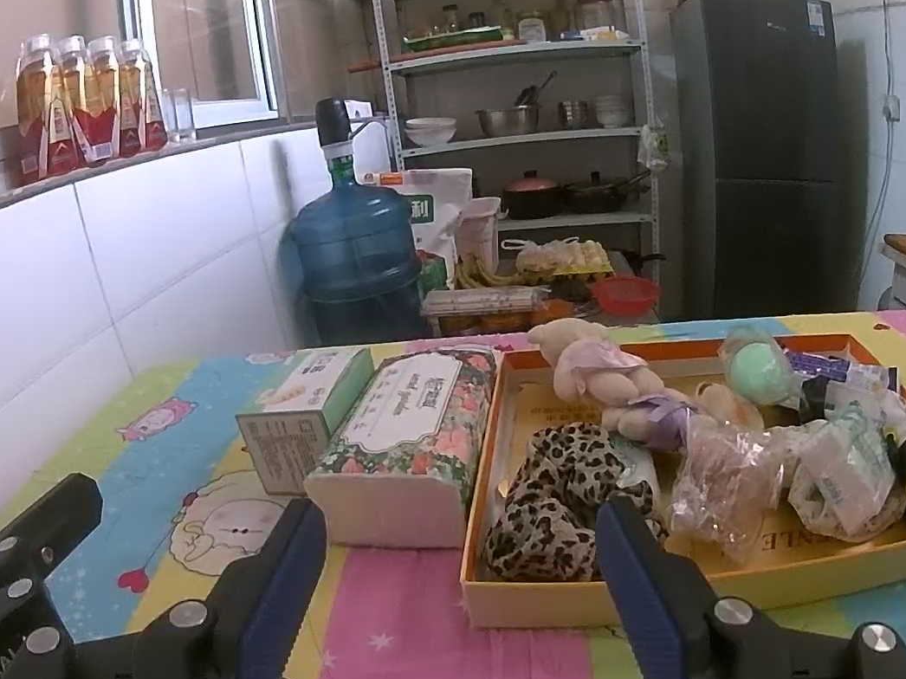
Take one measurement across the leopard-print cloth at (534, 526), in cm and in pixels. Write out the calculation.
Actual size ≈ 7.8 cm
Edges: (484, 558), (626, 468)
Apparent size = sqrt((626 - 484)^2 + (558 - 468)^2) = 168 px
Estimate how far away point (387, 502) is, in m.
0.26
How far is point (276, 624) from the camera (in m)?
0.08
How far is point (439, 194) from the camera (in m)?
1.40
